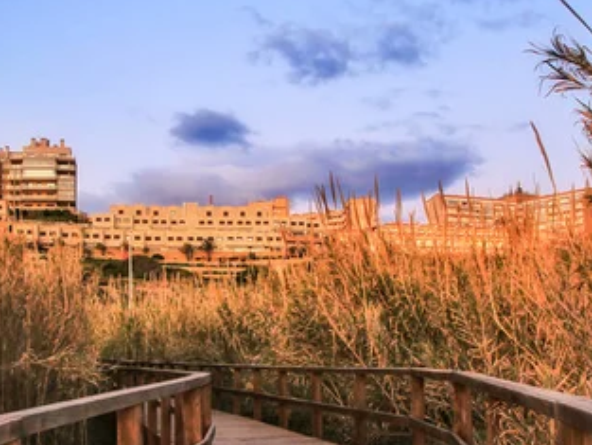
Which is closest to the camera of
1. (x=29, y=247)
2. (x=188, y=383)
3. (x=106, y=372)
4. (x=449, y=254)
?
(x=188, y=383)

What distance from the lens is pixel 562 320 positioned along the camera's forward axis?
5215 mm

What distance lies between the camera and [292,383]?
14033mm

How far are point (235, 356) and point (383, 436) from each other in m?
7.17

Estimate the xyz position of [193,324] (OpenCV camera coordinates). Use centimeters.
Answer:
(-228, 228, 1990)

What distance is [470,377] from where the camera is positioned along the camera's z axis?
5.56 meters

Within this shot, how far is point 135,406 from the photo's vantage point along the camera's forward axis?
4.64 metres

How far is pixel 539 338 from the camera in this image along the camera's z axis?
6610mm

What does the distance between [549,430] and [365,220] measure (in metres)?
6.84

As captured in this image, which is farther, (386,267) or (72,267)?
(72,267)

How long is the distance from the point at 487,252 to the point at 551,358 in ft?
10.4

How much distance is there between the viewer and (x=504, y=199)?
8767 mm

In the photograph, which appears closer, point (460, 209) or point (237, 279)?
point (460, 209)

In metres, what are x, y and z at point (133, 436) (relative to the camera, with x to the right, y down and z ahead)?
(-0.82, 1.08, 4.49)

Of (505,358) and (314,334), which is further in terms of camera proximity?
(314,334)

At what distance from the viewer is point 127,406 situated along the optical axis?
4.48 m

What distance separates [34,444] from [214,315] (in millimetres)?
8138

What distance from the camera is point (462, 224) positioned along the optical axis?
9637mm

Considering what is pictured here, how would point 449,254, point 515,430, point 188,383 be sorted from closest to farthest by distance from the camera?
point 515,430
point 188,383
point 449,254

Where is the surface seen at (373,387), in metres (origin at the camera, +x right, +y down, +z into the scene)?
(0.89, 1.88, 10.16)

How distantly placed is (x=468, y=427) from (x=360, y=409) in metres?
3.49

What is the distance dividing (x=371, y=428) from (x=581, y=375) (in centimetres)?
587

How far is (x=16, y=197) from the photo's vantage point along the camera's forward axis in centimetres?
1318
